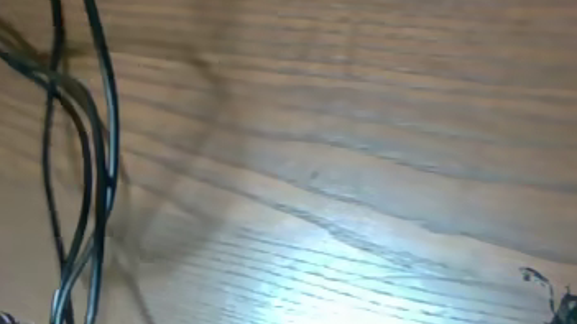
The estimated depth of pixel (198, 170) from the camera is 28.4 centimetres.
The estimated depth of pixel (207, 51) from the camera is 27.0 centimetres.
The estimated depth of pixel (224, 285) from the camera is 29.0 centimetres.
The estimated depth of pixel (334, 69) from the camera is 24.8 centimetres.
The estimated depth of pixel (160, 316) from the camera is 31.1 centimetres.
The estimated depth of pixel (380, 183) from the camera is 24.9 centimetres.
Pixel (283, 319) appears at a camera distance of 28.0 centimetres.
